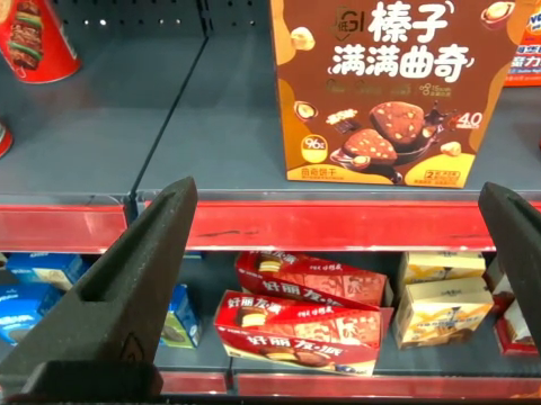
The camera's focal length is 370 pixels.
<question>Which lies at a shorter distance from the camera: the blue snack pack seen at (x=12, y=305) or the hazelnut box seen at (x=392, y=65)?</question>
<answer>The hazelnut box is in front.</answer>
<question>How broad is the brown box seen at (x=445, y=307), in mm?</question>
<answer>roughly 136 mm</answer>
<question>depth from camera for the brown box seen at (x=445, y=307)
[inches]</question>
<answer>20.6 in or so.</answer>
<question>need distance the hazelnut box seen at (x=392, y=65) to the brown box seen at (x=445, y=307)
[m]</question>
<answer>Straight line: 0.415 m.</answer>
